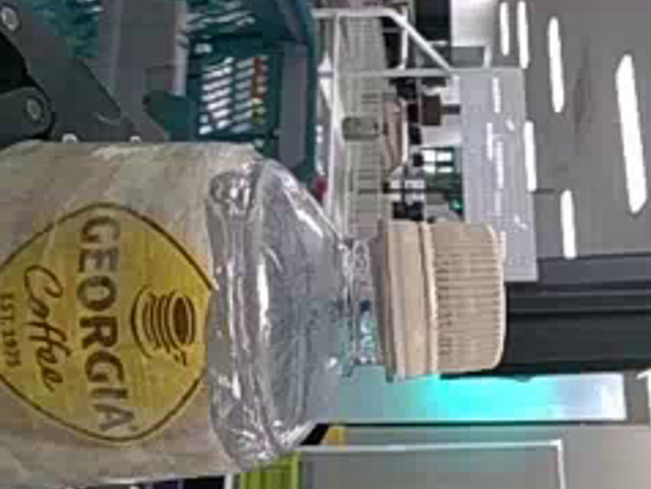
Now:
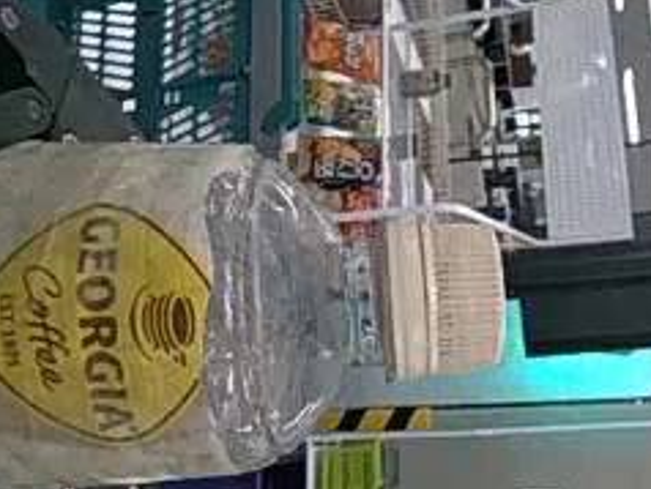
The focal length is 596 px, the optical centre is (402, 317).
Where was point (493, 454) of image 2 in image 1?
[401, 470]
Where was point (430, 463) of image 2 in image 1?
[342, 477]
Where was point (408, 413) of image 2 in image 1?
[324, 430]
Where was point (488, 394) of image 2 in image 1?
[399, 414]
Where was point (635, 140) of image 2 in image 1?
[533, 188]
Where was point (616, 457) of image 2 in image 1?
[511, 473]
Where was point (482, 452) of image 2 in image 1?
[391, 467]
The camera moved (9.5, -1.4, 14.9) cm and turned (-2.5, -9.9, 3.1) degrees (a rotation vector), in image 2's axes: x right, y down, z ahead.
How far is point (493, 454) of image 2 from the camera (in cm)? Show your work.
In image 1: (401, 470)
Lens distortion: small
Corrected for the turn = (401, 470) rotated by (2.5, 9.9, -3.1) degrees = (512, 442)
Disparity in x = 512 - 493 = 19 px
Pixels from centre = 512 - 402 = 110 px
Depth = (focal length * move right - pixels from centre * move ahead) / disparity = (596 * 9.5 - 110 * 14.9) / 19 = (5662 - 1639) / 19 = 4023 / 19 = 211.7 cm
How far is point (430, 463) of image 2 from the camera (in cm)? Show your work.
In image 1: (342, 477)
Lens distortion: small
Corrected for the turn = (342, 477) rotated by (2.5, 9.9, -3.1) degrees = (453, 449)
Disparity in x = 453 - 430 = 23 px
Pixels from centre = 453 - 402 = 51 px
Depth = (focal length * move right - pixels from centre * move ahead) / disparity = (596 * 9.5 - 51 * 14.9) / 23 = (5662 - 759.9) / 23 = 4902.1 / 23 = 213.1 cm
